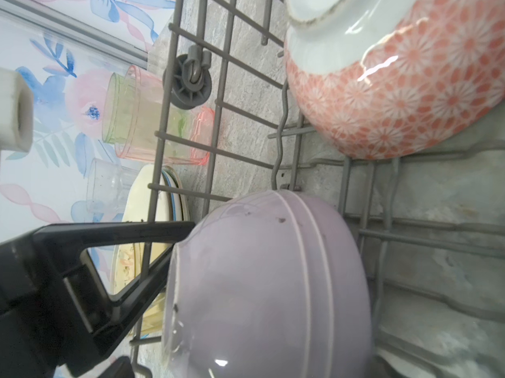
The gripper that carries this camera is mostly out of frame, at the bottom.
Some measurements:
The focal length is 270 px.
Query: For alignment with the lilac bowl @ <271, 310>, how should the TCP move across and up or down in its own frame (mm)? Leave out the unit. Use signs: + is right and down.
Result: [9, -21]
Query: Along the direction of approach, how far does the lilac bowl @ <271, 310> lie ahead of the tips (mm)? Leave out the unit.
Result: 6
